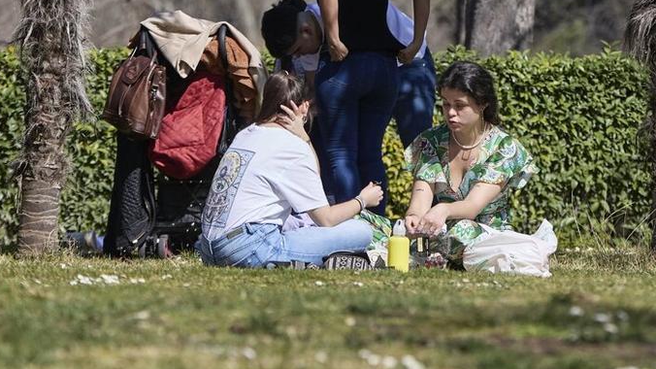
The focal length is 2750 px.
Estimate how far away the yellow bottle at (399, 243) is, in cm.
1474.2
